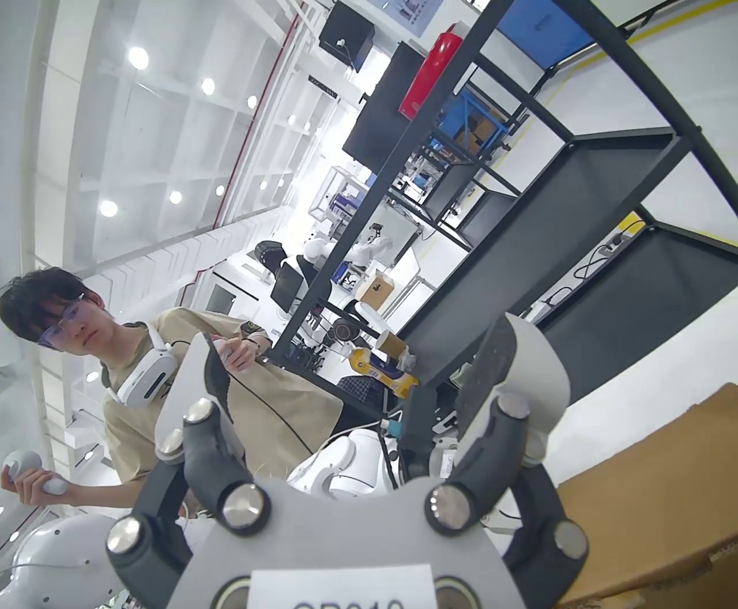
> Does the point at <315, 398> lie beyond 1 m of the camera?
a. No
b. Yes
a. No
